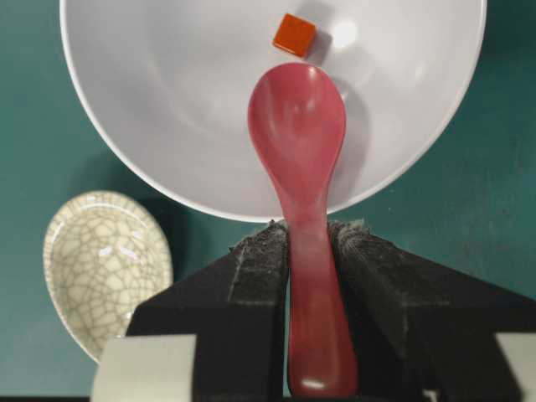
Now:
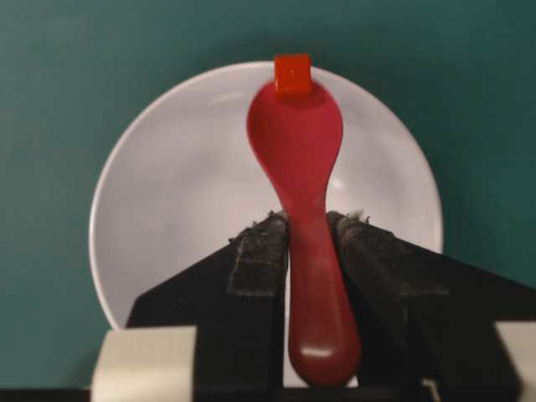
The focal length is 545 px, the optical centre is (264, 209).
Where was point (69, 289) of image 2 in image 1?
[63, 87]
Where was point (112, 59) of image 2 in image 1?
out of view
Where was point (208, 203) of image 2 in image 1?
out of view
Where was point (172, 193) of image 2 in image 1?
out of view
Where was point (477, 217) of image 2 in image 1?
out of view
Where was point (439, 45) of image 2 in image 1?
out of view
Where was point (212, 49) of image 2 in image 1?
out of view
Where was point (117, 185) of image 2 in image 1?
out of view
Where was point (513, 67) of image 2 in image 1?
out of view
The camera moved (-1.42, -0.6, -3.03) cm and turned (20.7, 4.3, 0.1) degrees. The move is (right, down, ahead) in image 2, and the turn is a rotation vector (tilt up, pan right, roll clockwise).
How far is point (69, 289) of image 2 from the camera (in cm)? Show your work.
Same point in image 1: (63, 87)
Lens distortion: small
Without the rotation = (63, 87) rotated by (-20.7, -4.3, -0.1) degrees = (18, 286)
Shift in x = 18 - 69 = -51 px
Pixels from centre = 18 - 264 = -246 px
Depth = (focal length * move right - pixels from centre * move ahead) / shift = (545 * (-1.42) - (-246) * (-3.03)) / (-51) = (-773.9 - 745.38) / (-51) = -1519.28 / (-51) = 29.8 cm
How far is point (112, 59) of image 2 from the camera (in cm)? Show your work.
Same point in image 1: out of view, so can't triangulate
Estimated depth: about 32.1 cm
